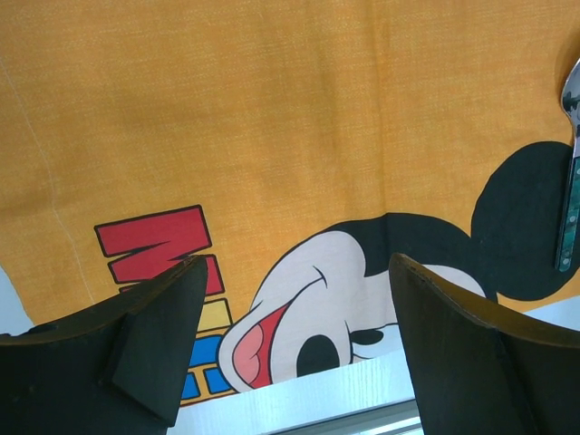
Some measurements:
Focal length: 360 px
**Question:** pointing line of jaws within 0.019 meters of the cloth located at [275, 138]
**Answer:** No

**Question:** Does aligning the hand with the spoon located at [563, 253] involve moving right?
**Answer:** Yes

**Question:** How far in front of the end effector tip, along its axis, is the cloth located at [275, 138]?
**Answer:** Around 0.121 meters forward.

**Question:** Please estimate how far the spoon located at [563, 253] lies ahead of the gripper tips along its pointing axis.
**Answer:** Looks like 0.112 meters.

